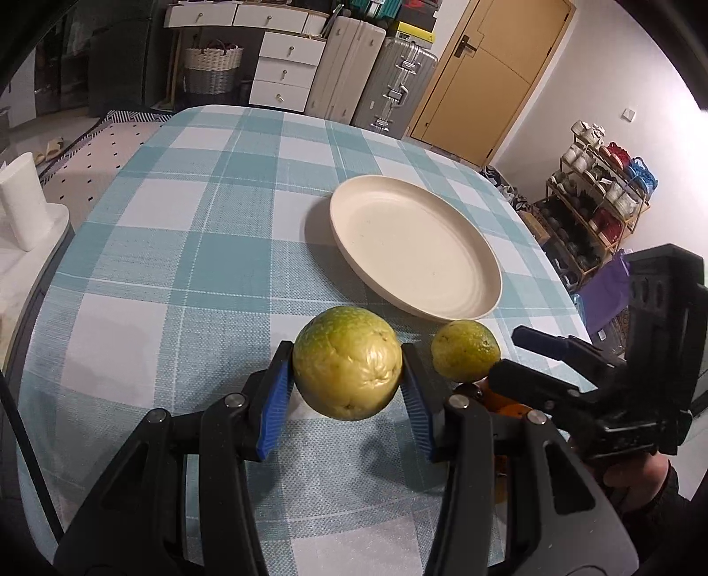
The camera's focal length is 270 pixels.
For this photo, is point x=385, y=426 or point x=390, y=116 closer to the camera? point x=385, y=426
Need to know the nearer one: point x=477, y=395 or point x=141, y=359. point x=141, y=359
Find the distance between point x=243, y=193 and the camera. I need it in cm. 28.0 centimetres
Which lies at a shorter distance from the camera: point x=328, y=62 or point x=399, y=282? point x=399, y=282
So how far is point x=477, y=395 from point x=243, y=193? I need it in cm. 30.8 centimetres
